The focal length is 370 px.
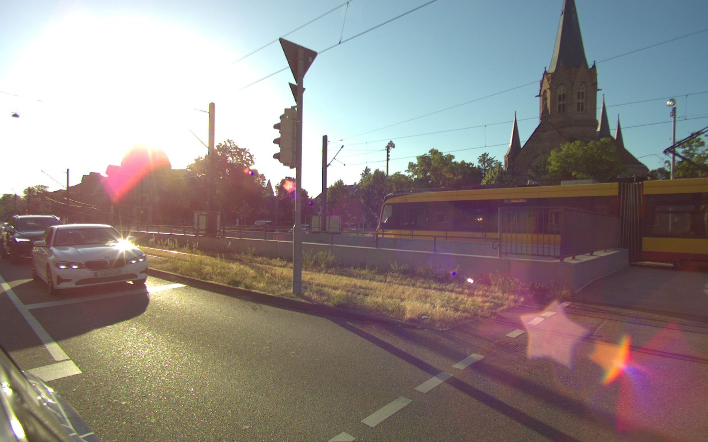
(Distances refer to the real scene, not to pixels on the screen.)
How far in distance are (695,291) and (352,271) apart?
24.4 feet

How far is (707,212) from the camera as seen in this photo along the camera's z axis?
41.8ft

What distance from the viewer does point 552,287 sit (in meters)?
7.69

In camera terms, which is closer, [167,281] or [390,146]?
[167,281]

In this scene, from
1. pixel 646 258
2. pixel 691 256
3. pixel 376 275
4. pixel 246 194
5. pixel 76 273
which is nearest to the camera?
pixel 76 273

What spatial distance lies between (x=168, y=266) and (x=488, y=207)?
14.3 metres

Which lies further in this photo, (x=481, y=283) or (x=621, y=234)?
(x=621, y=234)

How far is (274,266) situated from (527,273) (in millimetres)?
7703

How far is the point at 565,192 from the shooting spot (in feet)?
51.8

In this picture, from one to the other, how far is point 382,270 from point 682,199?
11.5 metres

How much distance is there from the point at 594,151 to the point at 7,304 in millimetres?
63201

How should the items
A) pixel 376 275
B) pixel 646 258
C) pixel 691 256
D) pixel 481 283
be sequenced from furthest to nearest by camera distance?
pixel 646 258 → pixel 691 256 → pixel 376 275 → pixel 481 283

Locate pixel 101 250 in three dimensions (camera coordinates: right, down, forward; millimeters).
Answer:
(-5438, 651, 8109)

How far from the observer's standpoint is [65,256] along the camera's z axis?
7602 mm

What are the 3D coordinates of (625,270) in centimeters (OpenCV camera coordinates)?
(870, 154, 1155)

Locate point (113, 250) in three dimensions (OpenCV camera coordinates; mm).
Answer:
(-5255, 670, 8229)

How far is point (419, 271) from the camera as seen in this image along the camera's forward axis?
384 inches

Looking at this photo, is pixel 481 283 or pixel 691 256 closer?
pixel 481 283

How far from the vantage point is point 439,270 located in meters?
9.09

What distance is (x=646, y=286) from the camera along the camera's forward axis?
785 cm

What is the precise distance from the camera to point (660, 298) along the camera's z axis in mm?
6806

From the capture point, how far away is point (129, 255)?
8329 millimetres

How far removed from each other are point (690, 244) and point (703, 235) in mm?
477
